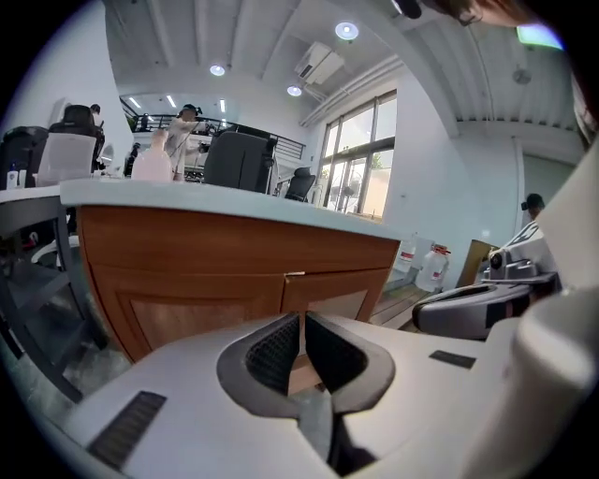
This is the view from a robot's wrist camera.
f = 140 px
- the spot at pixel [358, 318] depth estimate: 0.34 m
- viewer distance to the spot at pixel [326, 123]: 5.09 m
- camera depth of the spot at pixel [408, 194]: 2.28 m
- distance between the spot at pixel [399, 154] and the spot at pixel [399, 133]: 0.56 m
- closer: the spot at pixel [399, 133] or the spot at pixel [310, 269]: The spot at pixel [310, 269]
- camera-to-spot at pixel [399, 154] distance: 2.39 m
